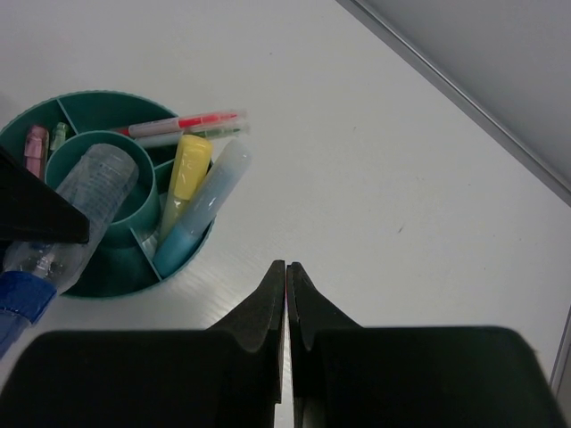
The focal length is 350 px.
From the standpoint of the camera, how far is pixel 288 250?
367mm

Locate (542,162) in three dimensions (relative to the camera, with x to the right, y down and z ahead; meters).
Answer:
(0.400, -0.089, 0.553)

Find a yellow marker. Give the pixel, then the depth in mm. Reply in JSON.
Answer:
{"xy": [186, 174], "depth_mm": 249}

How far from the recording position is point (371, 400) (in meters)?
0.030

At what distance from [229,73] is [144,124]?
0.161 m

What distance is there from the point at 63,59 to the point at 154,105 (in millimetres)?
158

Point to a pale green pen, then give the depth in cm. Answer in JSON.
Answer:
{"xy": [202, 135], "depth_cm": 25.3}

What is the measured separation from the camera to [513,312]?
44.4 cm

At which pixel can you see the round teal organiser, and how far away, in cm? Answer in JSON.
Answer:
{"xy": [116, 96], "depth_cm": 25.6}

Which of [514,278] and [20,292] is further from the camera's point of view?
[514,278]

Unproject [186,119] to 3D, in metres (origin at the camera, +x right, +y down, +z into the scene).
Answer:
(-0.077, -0.072, 0.254)

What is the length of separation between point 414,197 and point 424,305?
0.130 meters

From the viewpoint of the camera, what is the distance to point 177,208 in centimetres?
26.0

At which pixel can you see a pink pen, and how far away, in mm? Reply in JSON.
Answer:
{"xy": [182, 122], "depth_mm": 255}

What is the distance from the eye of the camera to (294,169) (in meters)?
0.391

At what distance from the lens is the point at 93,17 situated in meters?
0.357

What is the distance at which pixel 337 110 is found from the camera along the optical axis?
1.405ft

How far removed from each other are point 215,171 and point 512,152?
47.2 cm

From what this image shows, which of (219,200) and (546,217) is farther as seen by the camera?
(546,217)

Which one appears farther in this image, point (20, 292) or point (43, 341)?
point (20, 292)

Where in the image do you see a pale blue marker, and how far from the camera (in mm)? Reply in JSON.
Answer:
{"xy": [202, 214], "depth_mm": 248}

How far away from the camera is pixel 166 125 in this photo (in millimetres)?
260
